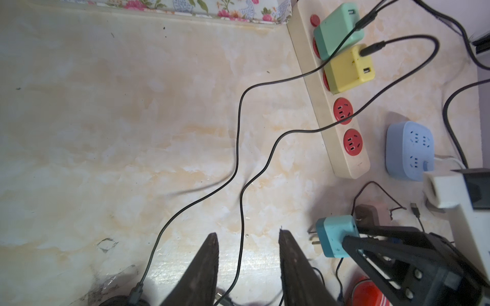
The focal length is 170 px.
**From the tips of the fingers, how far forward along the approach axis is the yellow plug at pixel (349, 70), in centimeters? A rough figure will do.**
16

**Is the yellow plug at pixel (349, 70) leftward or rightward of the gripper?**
right

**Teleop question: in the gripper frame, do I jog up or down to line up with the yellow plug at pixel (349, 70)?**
up

